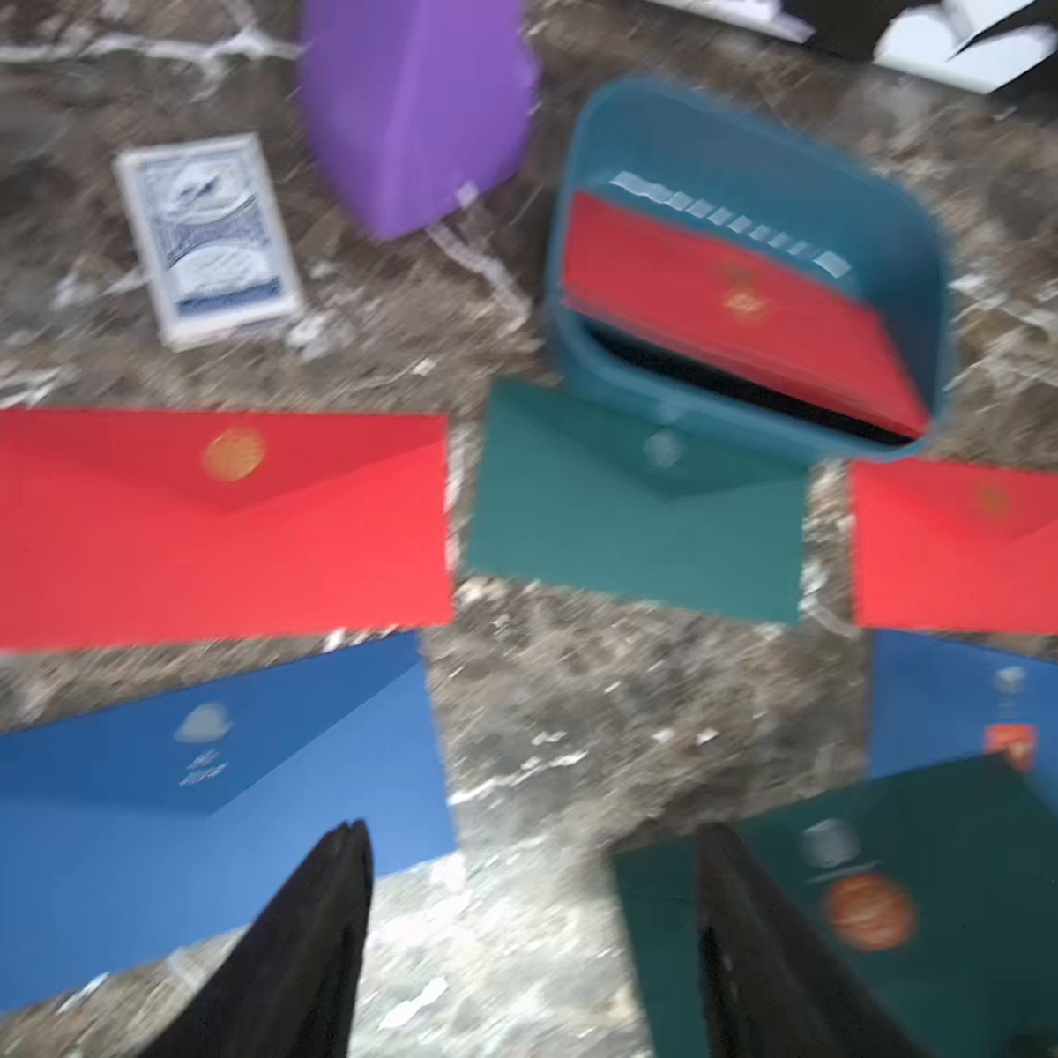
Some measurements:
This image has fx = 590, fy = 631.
(1) Excluding the object nearer the right edge of the view, which one remains, the white printed card pack or the purple pyramid? Return JSON.
Solution: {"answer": "the white printed card pack"}
(2) Which way would you flick the white printed card pack, right or left from the camera's view, to shrink its gap to the purple pyramid? Return JSON.
Solution: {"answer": "right"}
